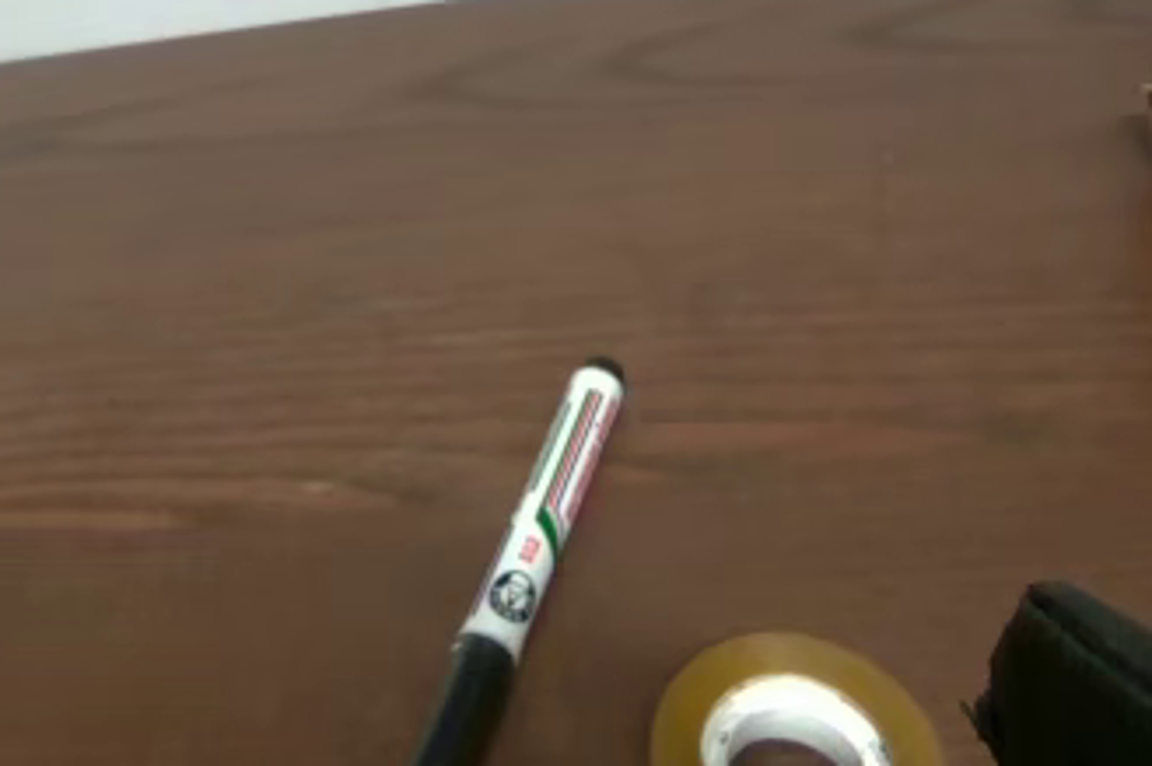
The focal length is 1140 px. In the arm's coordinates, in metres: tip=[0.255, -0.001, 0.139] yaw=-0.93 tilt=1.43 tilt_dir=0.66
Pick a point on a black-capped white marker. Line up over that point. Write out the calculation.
Black-capped white marker: at (488, 648)
Going straight down, the gripper lands: below the image
Error right in the image: about -0.010 m
Error up in the image: about 0.101 m
Image right, in the arm's axes = (cos(yaw), sin(yaw)) = (cos(-0.93), sin(-0.93)) = (0.598, -0.802)
Image up, in the arm's axes = (-sin(yaw), cos(yaw)) = (0.802, 0.598)
Move = error right * image right + error up * image up = -0.010 * (0.598, -0.802) + 0.101 * (0.802, 0.598) = (0.075, 0.068) m
Goal = tip + move = (0.255, -0.001) + (0.075, 0.068) = (0.330, 0.067) m
Distance to move = sqrt(0.075^2 + 0.068^2) = 0.101 m
Lined up before the move (within 0.02 m)? 0.101 >= 0.02, so no
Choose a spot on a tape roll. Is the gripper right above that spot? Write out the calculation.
Tape roll: at (775, 690)
Going straight down, the gripper lands: below the image
Error right in the image: about 0.049 m
Error up in the image: about 0.081 m
Image right, in the arm's axes = (cos(yaw), sin(yaw)) = (cos(-0.93), sin(-0.93)) = (0.598, -0.802)
Image up, in the arm's axes = (-sin(yaw), cos(yaw)) = (0.802, 0.598)
Move = error right * image right + error up * image up = 0.049 * (0.598, -0.802) + 0.081 * (0.802, 0.598) = (0.094, 0.009) m
Goal = tip + move = (0.255, -0.001) + (0.094, 0.009) = (0.349, 0.008) m
Distance to move = sqrt(0.094^2 + 0.009^2) = 0.094 m
Lined up (within 0.02 m)? 0.094 >= 0.02, so no
